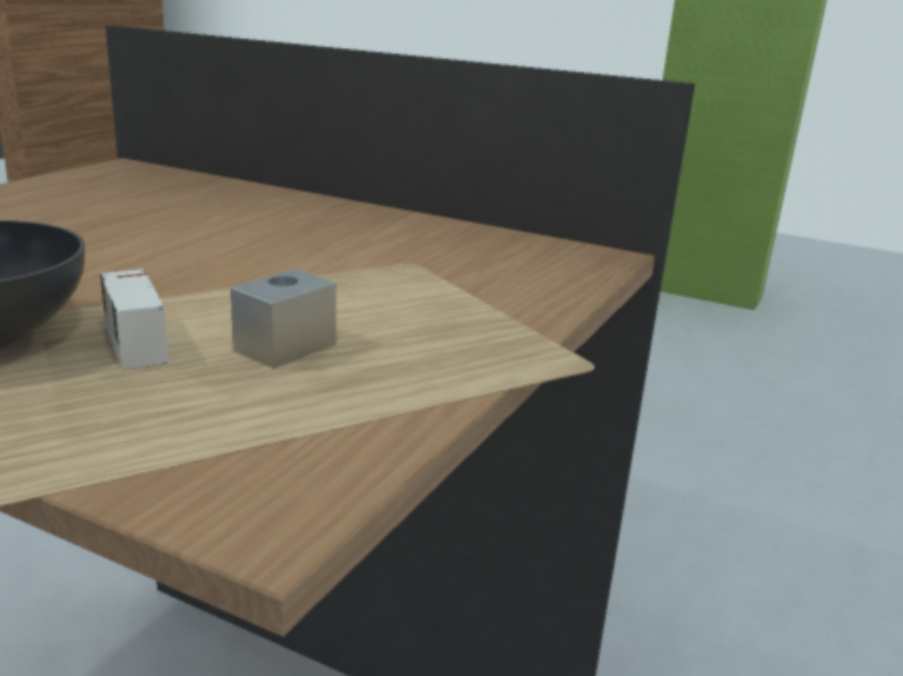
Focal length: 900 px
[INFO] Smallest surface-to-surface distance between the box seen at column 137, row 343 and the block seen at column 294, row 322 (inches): 2.3
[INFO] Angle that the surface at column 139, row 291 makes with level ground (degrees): 0
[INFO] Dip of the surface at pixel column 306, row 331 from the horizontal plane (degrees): 90
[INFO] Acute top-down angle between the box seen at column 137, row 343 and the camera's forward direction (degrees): 28
